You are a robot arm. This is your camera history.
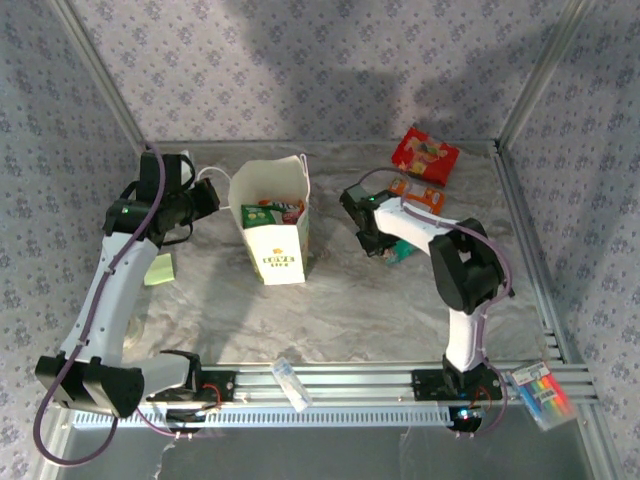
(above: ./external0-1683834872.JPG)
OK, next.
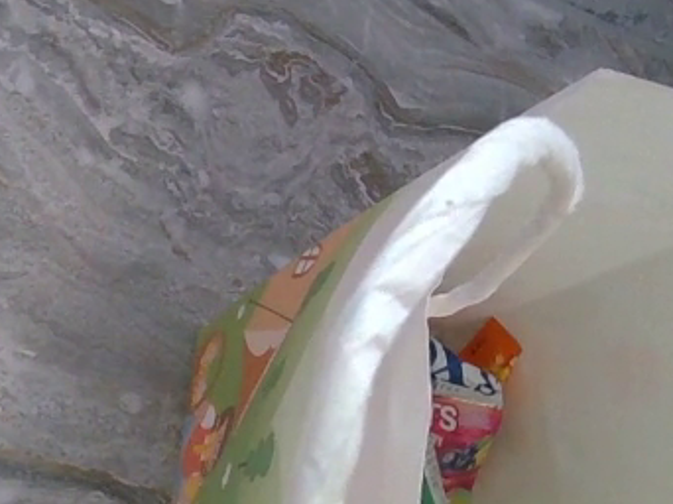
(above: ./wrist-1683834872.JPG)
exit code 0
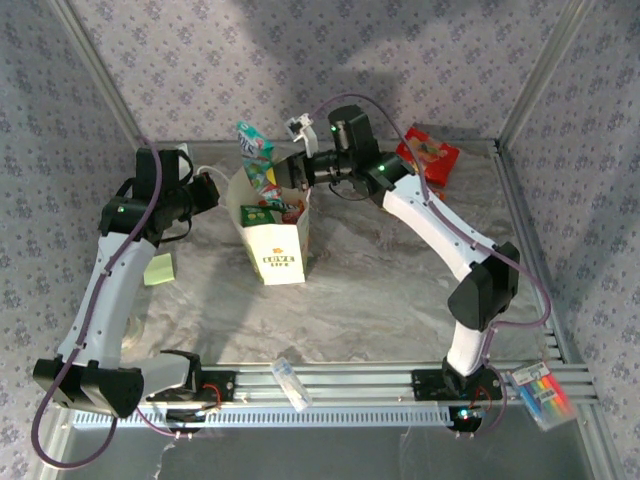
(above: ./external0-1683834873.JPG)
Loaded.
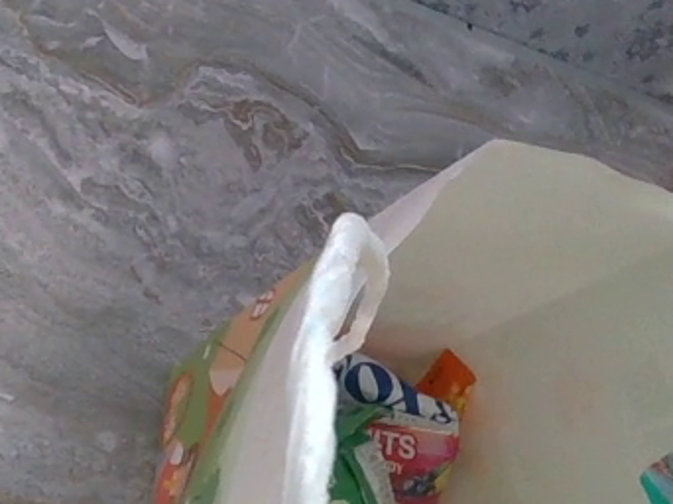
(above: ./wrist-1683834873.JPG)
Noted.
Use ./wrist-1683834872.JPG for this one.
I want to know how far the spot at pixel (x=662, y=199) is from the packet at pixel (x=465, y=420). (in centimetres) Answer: 13.6
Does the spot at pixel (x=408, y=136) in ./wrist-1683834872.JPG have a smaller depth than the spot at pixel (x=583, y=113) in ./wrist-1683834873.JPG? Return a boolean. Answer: True
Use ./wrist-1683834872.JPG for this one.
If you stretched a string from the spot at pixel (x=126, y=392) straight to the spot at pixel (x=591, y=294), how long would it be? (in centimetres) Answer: 21.0
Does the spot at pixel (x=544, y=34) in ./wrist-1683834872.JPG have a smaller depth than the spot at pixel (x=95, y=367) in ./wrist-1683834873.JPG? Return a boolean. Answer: False
